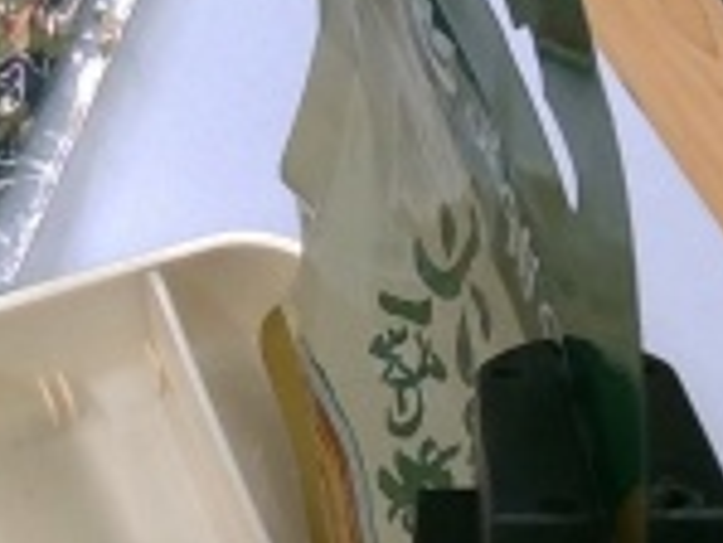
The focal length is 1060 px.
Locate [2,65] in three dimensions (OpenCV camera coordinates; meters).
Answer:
(-0.091, -0.052, 0.288)

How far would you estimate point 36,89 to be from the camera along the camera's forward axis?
28.8 centimetres

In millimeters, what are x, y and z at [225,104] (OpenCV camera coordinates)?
(-37, -47, 309)

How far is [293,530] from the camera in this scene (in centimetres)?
24.8

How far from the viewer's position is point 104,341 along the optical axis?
0.24m

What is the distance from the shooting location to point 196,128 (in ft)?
1.00

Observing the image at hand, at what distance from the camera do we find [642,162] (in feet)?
1.07

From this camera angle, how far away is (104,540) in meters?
0.25

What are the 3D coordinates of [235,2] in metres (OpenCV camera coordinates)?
(-0.036, -0.079, 0.325)

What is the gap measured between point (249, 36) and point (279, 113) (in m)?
0.03

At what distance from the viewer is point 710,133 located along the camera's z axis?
0.35 m

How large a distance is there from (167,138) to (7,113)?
1.61 inches

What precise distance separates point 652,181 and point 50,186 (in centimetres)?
17.4

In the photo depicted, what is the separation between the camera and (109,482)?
25.3cm

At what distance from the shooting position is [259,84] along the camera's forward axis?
313mm
